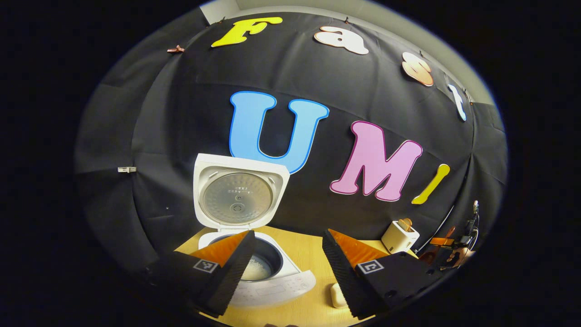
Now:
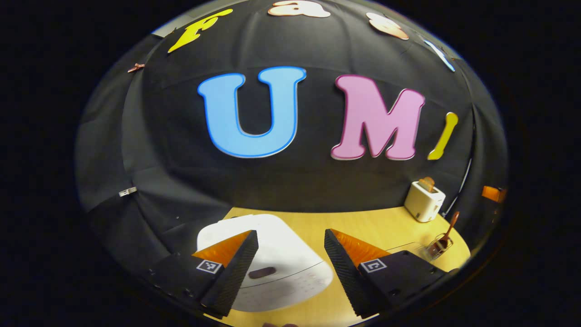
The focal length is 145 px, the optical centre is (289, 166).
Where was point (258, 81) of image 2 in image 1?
[287, 108]
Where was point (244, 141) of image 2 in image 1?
[259, 158]
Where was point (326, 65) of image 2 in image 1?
[347, 108]
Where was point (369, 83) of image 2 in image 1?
[378, 132]
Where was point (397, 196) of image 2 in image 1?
[376, 231]
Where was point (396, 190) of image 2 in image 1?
[377, 225]
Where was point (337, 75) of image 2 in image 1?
[354, 120]
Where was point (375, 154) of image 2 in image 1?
[365, 193]
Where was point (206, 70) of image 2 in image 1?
[242, 81]
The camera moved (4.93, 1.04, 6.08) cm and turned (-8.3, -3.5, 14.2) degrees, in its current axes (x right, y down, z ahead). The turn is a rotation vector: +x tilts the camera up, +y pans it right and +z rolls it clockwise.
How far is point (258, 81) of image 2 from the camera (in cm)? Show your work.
In image 1: (287, 108)
Lens distortion: too large to triangulate
Depth ~ 34.3 cm
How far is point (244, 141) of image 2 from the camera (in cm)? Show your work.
In image 1: (259, 158)
Lens distortion: small
With the camera's turn undone = (259, 158) rotated by (8.3, 3.5, -14.2) degrees = (264, 144)
Parallax in x = 264 - 244 = 20 px
Pixels from centre = 264 - 289 = -25 px
Depth = (focal length * move right - pixels from centre * move ahead) / parallax = (145 * 4.93 - (-25) * 6.08) / 20 = (714.85 - (-152)) / 20 = 866.85 / 20 = 43.3 cm
